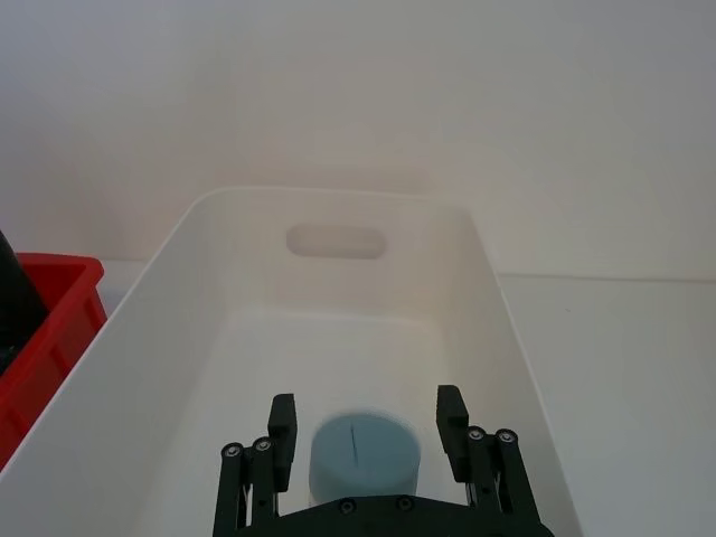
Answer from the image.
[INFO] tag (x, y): not visible
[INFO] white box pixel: 337,203
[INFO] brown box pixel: not in this picture
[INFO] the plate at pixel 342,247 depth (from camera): not found
